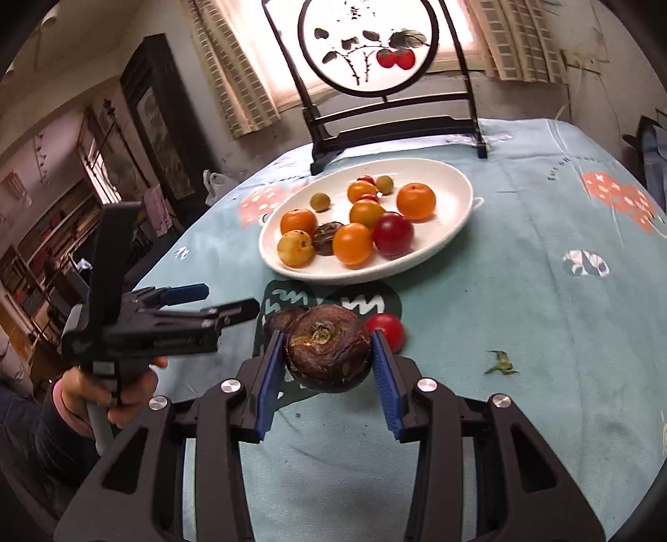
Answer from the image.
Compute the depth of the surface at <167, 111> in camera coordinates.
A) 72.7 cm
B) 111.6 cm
B
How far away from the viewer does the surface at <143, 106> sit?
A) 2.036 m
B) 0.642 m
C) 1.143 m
C
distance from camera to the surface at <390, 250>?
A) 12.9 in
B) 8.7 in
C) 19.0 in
B
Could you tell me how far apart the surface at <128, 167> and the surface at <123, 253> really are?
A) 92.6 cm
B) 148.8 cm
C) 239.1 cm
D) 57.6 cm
C
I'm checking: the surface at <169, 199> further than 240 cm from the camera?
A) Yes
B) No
B
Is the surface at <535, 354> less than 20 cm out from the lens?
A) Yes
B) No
A
